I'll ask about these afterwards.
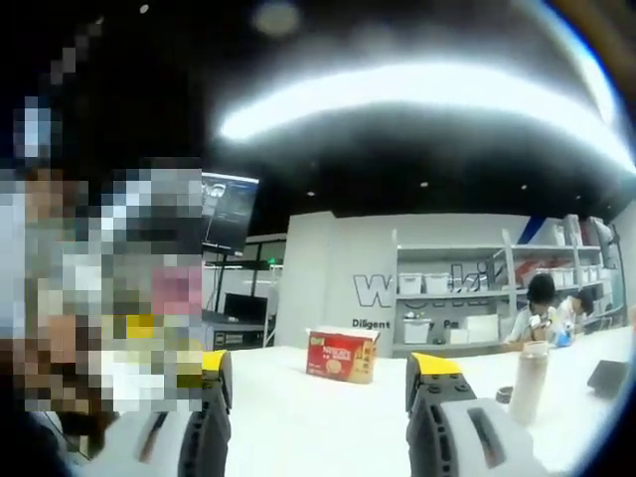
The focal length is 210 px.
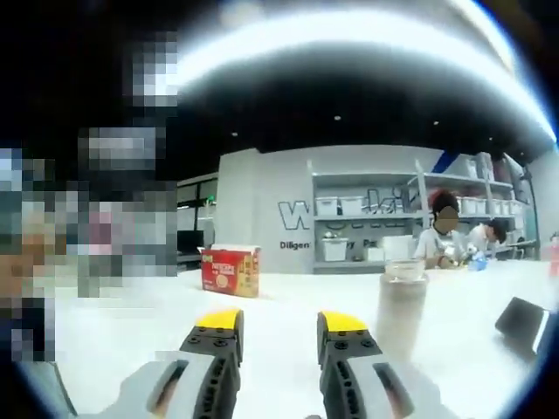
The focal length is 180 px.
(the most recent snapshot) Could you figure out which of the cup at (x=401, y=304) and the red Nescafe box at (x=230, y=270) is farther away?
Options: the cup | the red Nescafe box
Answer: the red Nescafe box
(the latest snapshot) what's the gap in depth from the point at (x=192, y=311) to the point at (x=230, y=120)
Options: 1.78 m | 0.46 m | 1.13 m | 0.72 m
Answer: 1.78 m
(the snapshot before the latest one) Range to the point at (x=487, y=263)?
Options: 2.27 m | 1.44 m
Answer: 2.27 m
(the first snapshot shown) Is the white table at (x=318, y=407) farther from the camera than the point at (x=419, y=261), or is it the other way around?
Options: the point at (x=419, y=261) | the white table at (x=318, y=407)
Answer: the point at (x=419, y=261)
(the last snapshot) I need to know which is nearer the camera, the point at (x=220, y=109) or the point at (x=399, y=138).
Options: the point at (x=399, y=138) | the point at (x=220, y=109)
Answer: the point at (x=220, y=109)
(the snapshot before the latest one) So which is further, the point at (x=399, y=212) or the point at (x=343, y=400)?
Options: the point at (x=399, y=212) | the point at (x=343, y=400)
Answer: the point at (x=399, y=212)
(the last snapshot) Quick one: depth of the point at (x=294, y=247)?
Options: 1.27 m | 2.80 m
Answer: 2.80 m
